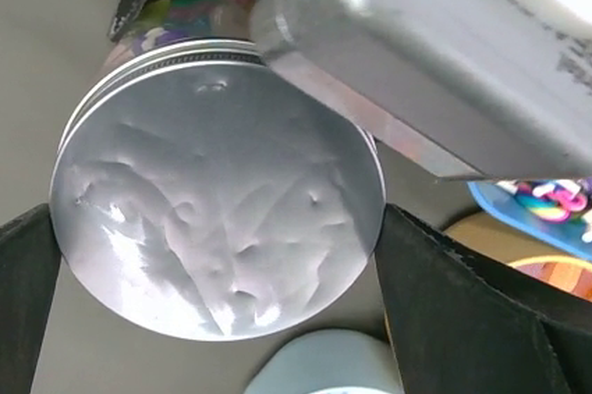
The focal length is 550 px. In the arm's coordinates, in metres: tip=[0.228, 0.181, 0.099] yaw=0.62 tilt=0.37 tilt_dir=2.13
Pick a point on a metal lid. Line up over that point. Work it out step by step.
Metal lid: at (217, 197)
Spot straight below the gripper: (217, 219)
Gap right in the image ≈ 0.000 m
Gap up in the image ≈ 0.014 m
Image right, in the arm's axes = (cos(yaw), sin(yaw)) = (cos(0.62), sin(0.62)) = (0.814, 0.581)
Image up, in the arm's axes = (-sin(yaw), cos(yaw)) = (-0.581, 0.814)
Move = gap right × image right + gap up × image up = 0.000 × (0.814, 0.581) + 0.014 × (-0.581, 0.814) = (-0.008, 0.011) m
Target = tip + move = (0.228, 0.181) + (-0.008, 0.011) = (0.220, 0.192) m
Length of the move = √((-0.008)² + 0.011²) = 0.014 m
Already lined up (within 0.02 m)? 0.014 < 0.02, so yes
